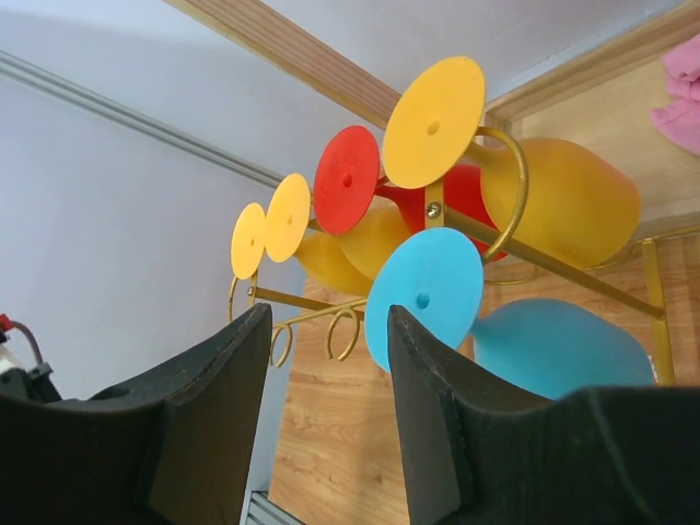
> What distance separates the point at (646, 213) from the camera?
40.2 cm
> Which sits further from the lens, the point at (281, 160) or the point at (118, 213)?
The point at (281, 160)
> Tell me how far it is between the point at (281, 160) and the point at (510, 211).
81.4 cm
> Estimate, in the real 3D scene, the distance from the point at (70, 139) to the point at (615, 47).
93.8 cm
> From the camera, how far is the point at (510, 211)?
27.3 cm
